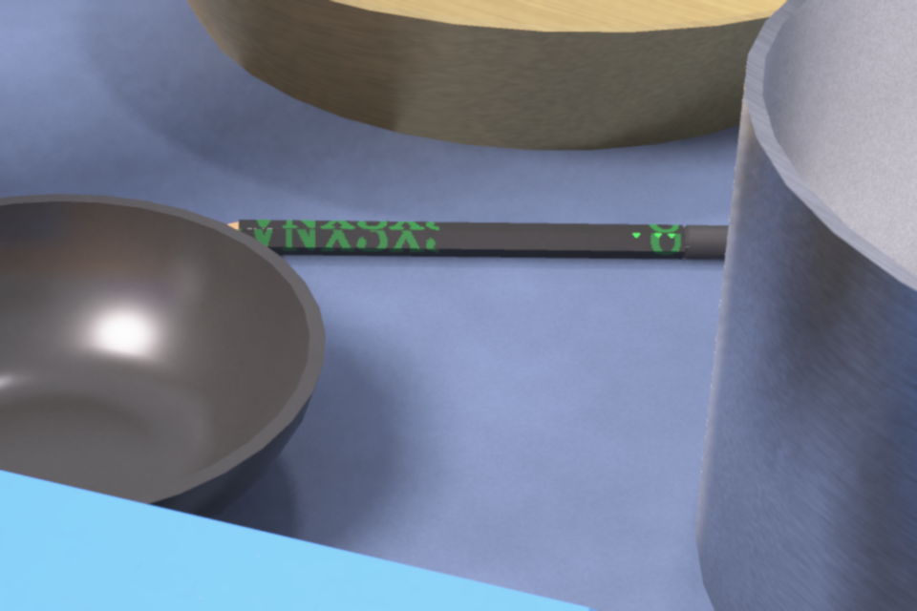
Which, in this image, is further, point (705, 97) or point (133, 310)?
point (705, 97)

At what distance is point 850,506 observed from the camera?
306 millimetres

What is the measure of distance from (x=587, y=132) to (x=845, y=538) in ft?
0.67

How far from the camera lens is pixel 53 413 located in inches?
15.52

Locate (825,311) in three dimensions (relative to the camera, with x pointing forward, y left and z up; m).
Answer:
(0.297, -0.056, -0.001)

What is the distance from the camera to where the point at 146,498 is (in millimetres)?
328

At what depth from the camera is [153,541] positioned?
0.28m

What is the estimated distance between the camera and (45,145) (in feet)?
1.61

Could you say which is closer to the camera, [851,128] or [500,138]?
[851,128]

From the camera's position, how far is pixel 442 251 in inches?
17.87

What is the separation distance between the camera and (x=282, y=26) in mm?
487

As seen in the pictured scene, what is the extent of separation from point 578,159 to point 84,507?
0.774 feet

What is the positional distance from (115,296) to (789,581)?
0.16 metres

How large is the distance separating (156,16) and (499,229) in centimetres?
15.3

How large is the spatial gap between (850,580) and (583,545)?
7.4 centimetres

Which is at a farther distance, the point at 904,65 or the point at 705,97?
the point at 705,97

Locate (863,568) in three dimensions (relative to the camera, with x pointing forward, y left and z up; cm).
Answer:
(30.8, -6.3, -4.1)

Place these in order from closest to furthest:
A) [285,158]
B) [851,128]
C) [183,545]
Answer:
[183,545] → [851,128] → [285,158]

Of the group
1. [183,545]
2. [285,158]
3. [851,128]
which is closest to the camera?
[183,545]

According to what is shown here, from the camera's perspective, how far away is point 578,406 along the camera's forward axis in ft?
1.35

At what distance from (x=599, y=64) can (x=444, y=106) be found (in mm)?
43

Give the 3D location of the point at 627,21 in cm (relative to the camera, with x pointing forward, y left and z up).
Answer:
(55.8, -4.8, 8.1)

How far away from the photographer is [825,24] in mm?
369
